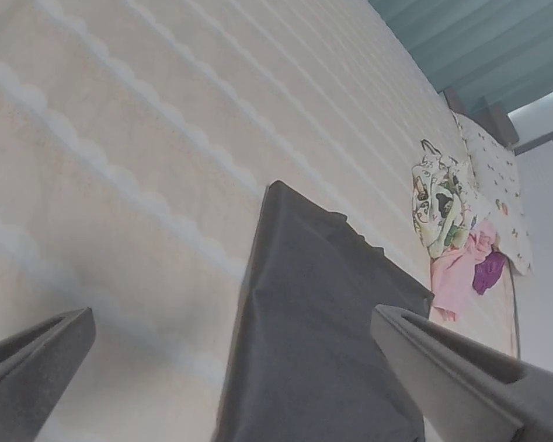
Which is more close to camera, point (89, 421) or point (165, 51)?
point (89, 421)
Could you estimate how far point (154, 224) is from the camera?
19.7 centimetres
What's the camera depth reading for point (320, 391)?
24.1 centimetres
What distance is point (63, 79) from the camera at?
16.5 centimetres
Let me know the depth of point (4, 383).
4.7 centimetres
